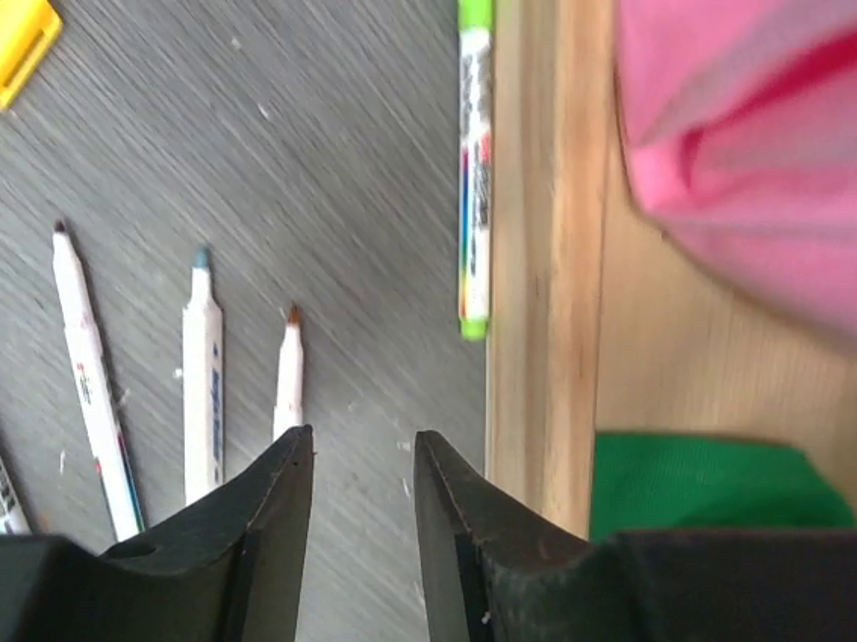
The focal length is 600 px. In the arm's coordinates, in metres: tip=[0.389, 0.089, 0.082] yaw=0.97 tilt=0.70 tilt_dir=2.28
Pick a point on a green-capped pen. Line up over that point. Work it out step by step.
Green-capped pen: at (474, 41)
Where the gripper would land: (324, 382)
Gap right in the picture ≈ 0.048 m
Gap up in the picture ≈ 0.112 m
Picture right, in the arm's axes = (cos(yaw), sin(yaw)) = (cos(0.97), sin(0.97)) = (0.565, 0.825)
Picture up, in the arm's axes = (-sin(yaw), cos(yaw)) = (-0.825, 0.565)
Move = gap right * picture right + gap up * picture up = 0.048 * (0.565, 0.825) + 0.112 * (-0.825, 0.565) = (-0.065, 0.103) m
Target = tip + move = (0.389, 0.089) + (-0.065, 0.103) = (0.324, 0.192) m
Distance to move = sqrt((-0.065)^2 + 0.103^2) = 0.122 m
Already lined up (within 0.02 m)? 0.122 >= 0.02, so no
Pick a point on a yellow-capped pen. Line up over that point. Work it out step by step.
Yellow-capped pen: at (17, 34)
Where the gripper would land: (324, 382)
Gap right in the picture ≈ -0.087 m
Gap up in the picture ≈ 0.108 m
Picture right, in the arm's axes = (cos(yaw), sin(yaw)) = (cos(0.97), sin(0.97)) = (0.565, 0.825)
Picture up, in the arm's axes = (-sin(yaw), cos(yaw)) = (-0.825, 0.565)
Move = gap right * picture right + gap up * picture up = -0.087 * (0.565, 0.825) + 0.108 * (-0.825, 0.565) = (-0.138, -0.011) m
Target = tip + move = (0.389, 0.089) + (-0.138, -0.011) = (0.251, 0.078) m
Distance to move = sqrt((-0.138)^2 + (-0.011)^2) = 0.138 m
Already lined up (within 0.02 m)? 0.138 >= 0.02, so no
